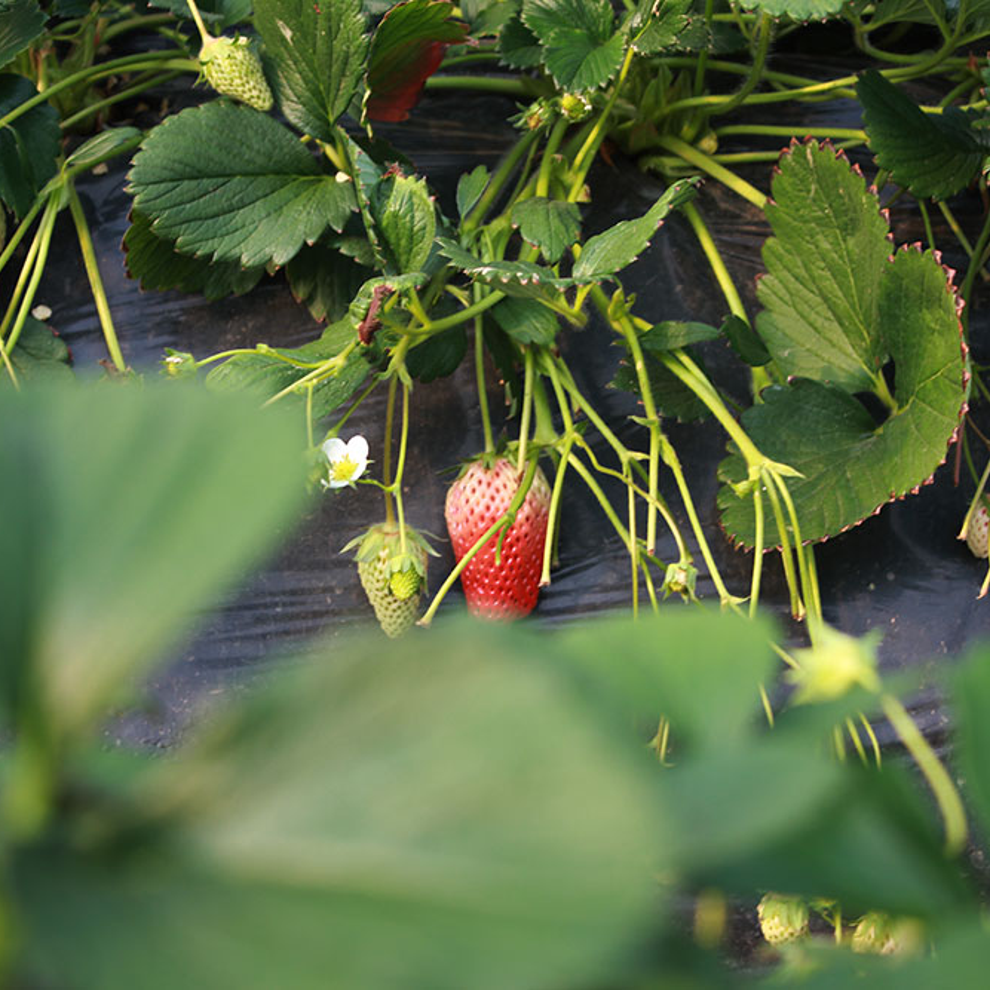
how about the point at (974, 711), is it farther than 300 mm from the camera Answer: No
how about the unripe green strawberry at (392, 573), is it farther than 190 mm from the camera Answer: Yes
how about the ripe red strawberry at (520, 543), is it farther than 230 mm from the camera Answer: Yes
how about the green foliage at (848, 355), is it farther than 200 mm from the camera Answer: Yes
